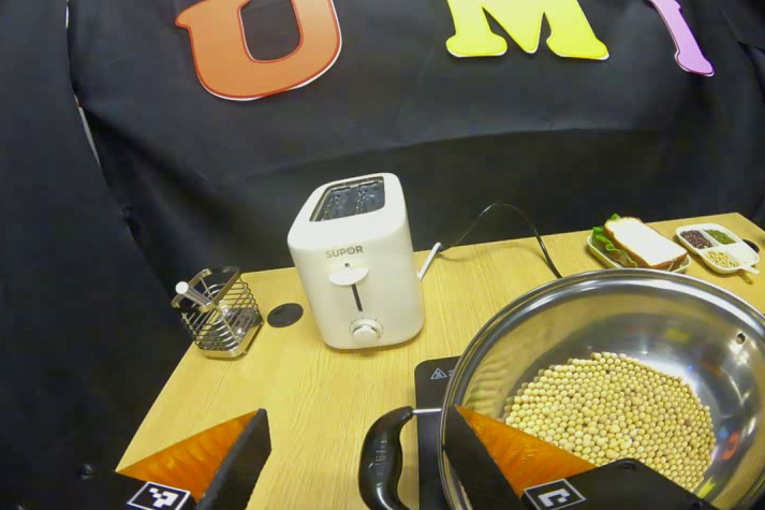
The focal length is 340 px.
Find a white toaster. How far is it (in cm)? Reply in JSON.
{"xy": [349, 232], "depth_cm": 29.8}
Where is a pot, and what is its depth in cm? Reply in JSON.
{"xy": [653, 316], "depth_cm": 20.7}
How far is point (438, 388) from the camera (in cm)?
25.3
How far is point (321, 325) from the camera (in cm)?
35.9
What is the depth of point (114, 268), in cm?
52.8
